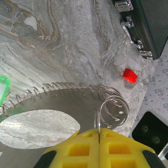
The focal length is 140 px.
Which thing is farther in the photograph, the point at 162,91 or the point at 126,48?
the point at 162,91

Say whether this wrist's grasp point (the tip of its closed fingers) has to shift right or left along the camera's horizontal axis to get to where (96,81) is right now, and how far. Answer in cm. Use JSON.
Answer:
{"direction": "right", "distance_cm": 2.3}

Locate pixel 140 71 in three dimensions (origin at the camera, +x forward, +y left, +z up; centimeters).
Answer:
(53.6, -22.6, 5.0)

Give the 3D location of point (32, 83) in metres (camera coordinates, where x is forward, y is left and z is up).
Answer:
(0.256, 0.093, 0.001)

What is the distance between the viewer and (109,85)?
1.369 ft

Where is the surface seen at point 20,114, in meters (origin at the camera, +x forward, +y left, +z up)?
(0.257, 0.114, -0.054)

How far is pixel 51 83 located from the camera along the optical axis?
283 millimetres

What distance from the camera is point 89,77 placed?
0.350 metres

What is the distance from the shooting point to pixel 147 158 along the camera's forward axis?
0.179 ft

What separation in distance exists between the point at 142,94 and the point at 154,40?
295 millimetres

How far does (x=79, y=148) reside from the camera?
0.073 meters

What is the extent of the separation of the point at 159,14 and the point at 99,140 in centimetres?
42.4

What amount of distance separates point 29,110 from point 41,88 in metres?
0.046

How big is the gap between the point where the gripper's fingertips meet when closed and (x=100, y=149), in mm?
29

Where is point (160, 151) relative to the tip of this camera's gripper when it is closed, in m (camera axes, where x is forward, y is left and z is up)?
(0.042, -0.069, -0.035)

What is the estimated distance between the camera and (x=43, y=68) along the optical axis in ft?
0.859

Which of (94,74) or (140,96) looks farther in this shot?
(140,96)

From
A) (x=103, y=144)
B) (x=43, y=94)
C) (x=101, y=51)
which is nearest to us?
(x=103, y=144)

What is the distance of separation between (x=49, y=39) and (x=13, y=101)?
125mm

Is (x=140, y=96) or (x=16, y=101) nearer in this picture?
(x=16, y=101)

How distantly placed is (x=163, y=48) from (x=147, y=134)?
416 millimetres

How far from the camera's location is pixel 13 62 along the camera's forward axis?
0.226 metres

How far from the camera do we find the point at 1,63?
21.6 centimetres

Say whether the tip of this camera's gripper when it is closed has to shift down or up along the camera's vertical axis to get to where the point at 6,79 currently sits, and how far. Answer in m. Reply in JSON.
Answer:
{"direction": "up", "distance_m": 0.042}

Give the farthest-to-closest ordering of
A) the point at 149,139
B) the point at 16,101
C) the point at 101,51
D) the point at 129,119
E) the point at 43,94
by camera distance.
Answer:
the point at 129,119 → the point at 101,51 → the point at 43,94 → the point at 16,101 → the point at 149,139

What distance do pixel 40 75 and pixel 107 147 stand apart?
0.221 metres

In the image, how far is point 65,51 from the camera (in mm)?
283
